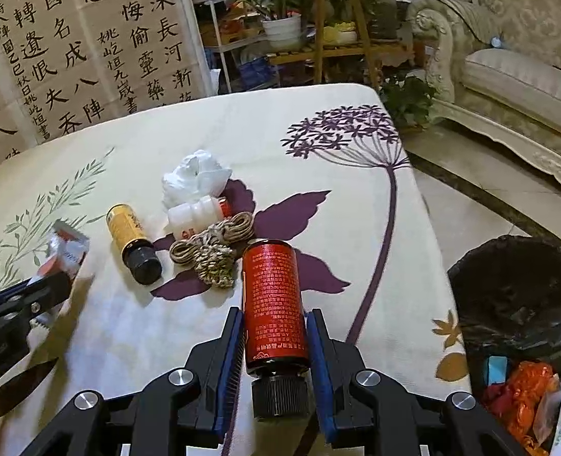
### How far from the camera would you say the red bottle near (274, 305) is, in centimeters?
11 centimeters

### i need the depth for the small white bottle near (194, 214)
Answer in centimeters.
19 centimeters

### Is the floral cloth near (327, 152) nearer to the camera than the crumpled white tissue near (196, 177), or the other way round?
the crumpled white tissue

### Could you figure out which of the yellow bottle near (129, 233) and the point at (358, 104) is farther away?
the point at (358, 104)

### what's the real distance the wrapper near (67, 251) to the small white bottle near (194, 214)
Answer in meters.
0.09 meters

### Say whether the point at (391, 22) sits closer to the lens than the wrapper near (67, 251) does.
no

